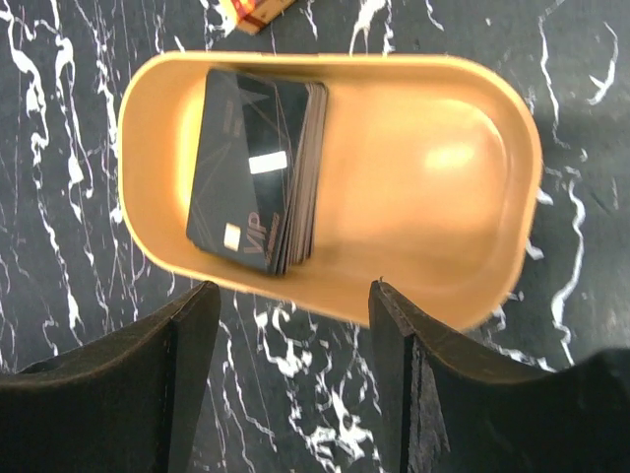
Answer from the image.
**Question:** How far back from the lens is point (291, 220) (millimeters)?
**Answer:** 199 mm.

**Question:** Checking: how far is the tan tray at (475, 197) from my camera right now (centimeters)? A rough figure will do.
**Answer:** It's roughly 18 cm from the lens.

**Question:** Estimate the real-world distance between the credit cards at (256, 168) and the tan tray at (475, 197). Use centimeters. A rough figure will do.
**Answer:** That's roughly 10 cm.

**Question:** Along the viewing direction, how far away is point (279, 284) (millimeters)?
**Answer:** Around 201 mm.

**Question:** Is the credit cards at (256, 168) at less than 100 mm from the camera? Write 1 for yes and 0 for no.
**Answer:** 0

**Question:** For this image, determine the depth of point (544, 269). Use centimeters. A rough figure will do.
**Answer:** Point (544, 269) sits about 18 cm away.

